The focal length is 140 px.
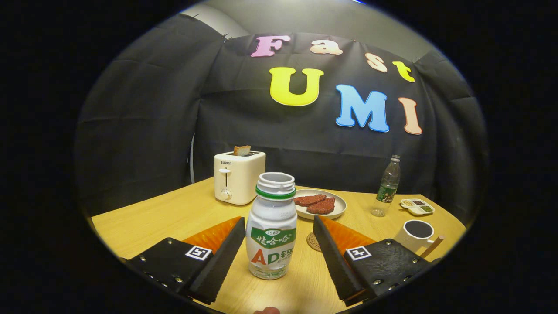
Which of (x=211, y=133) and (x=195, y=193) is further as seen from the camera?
(x=211, y=133)

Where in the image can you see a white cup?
(417, 234)

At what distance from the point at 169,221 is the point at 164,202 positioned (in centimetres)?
15.6

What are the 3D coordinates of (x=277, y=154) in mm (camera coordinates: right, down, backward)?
(-32, -50, -722)

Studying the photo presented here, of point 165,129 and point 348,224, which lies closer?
point 348,224

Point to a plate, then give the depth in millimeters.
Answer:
[340,206], 416 millimeters

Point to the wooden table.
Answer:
(144,217)

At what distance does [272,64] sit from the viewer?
68.0cm

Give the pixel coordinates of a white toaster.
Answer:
(237, 177)

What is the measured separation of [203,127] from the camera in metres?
0.771

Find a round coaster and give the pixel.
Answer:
(313, 240)

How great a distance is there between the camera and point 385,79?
582 millimetres

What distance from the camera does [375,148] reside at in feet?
2.109

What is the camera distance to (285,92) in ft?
2.244

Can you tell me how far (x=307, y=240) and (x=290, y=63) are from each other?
0.973 m

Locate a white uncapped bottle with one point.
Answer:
[271, 226]

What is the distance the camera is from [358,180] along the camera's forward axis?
67.2 centimetres

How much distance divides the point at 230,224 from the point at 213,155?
2.487 feet

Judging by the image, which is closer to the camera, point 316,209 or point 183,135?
point 316,209

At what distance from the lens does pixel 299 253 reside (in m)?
0.232

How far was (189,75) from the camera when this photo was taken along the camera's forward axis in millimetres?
570

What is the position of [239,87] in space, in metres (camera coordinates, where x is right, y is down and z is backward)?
(-0.265, -0.520, -0.716)

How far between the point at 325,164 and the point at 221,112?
0.679m
